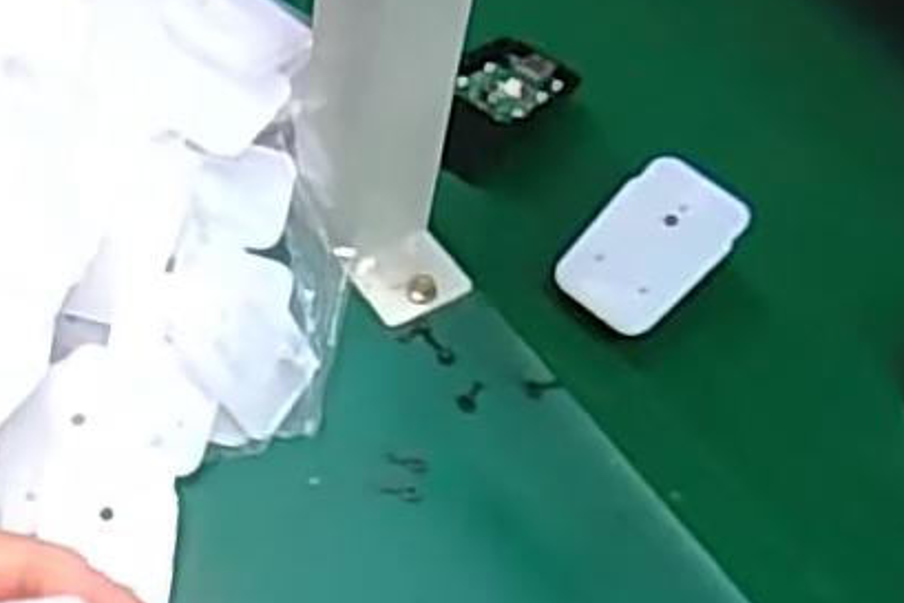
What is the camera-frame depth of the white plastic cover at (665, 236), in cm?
51.5
